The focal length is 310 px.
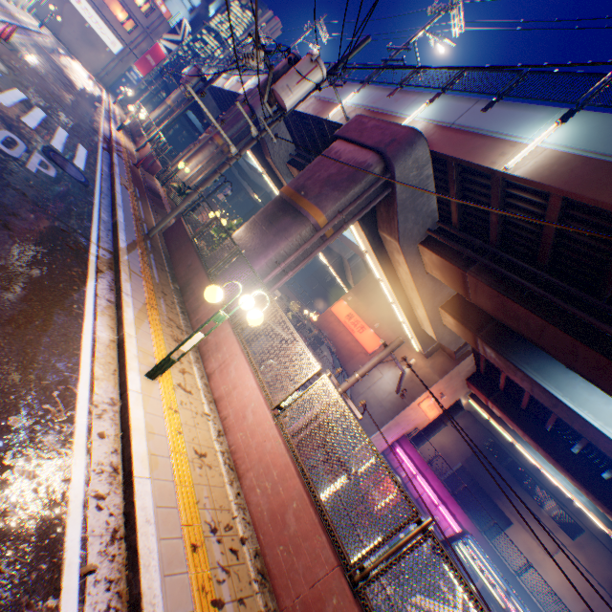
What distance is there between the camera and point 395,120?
41.3 ft

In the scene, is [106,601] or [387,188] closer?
[106,601]

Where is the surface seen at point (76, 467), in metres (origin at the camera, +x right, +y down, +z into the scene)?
(-2.54, 1.78, 3.37)

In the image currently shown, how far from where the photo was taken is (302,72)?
913 cm

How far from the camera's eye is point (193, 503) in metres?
4.05

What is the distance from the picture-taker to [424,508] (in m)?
22.4

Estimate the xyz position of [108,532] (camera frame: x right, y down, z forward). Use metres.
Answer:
(-2.04, 2.34, 3.16)

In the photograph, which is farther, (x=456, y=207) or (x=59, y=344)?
(x=456, y=207)

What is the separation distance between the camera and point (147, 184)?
16781 mm

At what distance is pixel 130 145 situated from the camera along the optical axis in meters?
22.0

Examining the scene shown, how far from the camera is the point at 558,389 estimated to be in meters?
12.7

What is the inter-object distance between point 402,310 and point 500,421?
17284 mm

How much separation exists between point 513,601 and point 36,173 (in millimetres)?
23688

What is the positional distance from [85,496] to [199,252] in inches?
298

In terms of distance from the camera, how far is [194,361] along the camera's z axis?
6875 millimetres

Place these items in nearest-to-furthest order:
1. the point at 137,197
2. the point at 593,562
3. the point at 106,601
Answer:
the point at 106,601 → the point at 137,197 → the point at 593,562

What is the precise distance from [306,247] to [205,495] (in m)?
8.25

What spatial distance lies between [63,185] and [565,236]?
14.1 meters

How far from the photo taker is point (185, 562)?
3.39 m

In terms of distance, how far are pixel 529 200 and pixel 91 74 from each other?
169 ft

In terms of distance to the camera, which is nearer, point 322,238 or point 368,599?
point 368,599

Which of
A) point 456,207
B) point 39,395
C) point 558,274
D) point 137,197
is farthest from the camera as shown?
point 137,197

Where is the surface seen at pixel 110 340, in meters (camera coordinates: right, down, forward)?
(-3.41, 0.61, 5.33)
